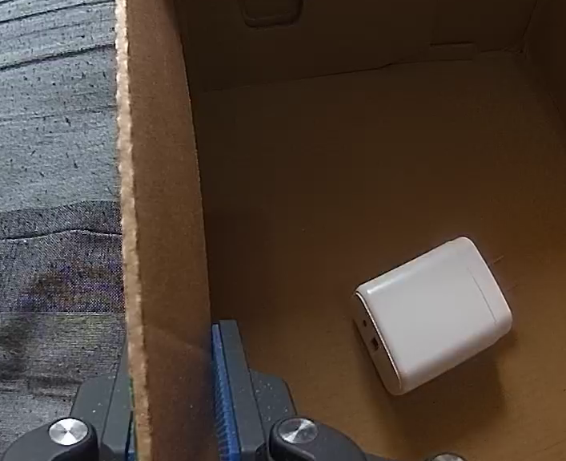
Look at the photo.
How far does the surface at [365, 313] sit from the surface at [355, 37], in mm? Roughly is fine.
Straight line: 134 mm.
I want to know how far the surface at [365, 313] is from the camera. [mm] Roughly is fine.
Close to 173 mm.
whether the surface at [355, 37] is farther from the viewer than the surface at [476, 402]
Yes
